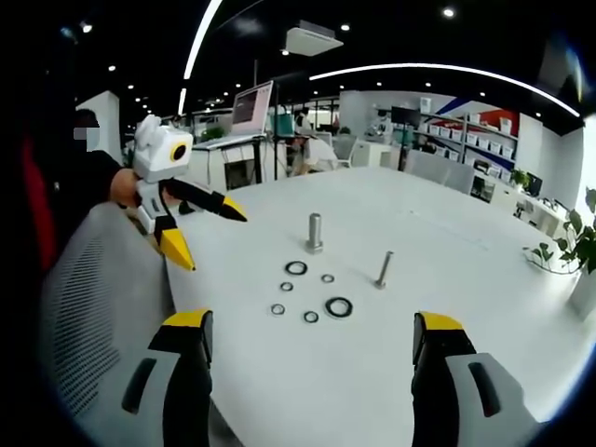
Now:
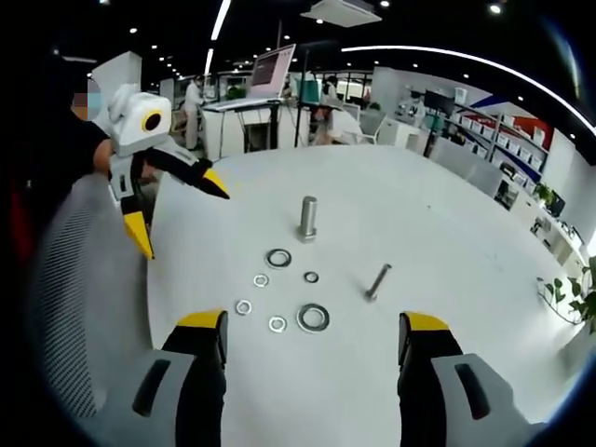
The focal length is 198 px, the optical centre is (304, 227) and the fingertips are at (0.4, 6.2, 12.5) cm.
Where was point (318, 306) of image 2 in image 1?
[341, 298]
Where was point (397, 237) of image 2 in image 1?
[390, 239]
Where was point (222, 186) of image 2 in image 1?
[240, 211]
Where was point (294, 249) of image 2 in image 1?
[307, 259]
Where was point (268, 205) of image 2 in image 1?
[276, 227]
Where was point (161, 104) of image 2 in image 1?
[186, 137]
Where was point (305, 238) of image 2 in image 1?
[315, 250]
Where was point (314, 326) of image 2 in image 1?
[341, 313]
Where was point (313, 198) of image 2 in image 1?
[317, 214]
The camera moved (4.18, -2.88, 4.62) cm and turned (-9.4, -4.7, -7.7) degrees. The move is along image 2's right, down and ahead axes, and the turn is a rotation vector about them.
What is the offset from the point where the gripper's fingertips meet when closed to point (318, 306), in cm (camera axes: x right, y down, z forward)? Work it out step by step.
Same point in image 1: (341, 298)
Lens distortion: small
Corrected for the turn = (341, 298) rotated by (9.4, 4.7, 7.7) degrees = (348, 269)
Parallax in y = 269 − 306 = -37 px
Pixels from centre = 269 − 227 = 42 px
Depth = (focal length × move down − pixels from centre × move ahead) ÷ parallax = (198 × (-2.88) − 42 × 4.62) ÷ (-37) = (-570.24 − 194.04) ÷ (-37) = -764.28 ÷ (-37) = 20.7 cm
Right of the camera ≈ 1.5 cm
Down from the camera ≈ 8.7 cm
Offset = (right, down, depth) − fingertips = (1.5, 8.7, 20.7) − (0.4, 6.2, 12.5) = (1.1, 2.5, 8.2) cm
Would the fingertips close on that exact spot? no
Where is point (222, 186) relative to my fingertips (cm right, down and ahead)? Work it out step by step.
Same point in image 1: (240, 211)
Lens distortion: too large to triangulate
Depth by eye ≈ 23.1 cm
Right of the camera ≈ -10.5 cm
Down from the camera ≈ -5.2 cm
Offset = (right, down, depth) − fingertips = (-10.5, -5.2, 23.1) − (0.4, 6.2, 12.5) = (-10.9, -11.4, 10.6) cm
Would the fingertips close on that exact spot? no
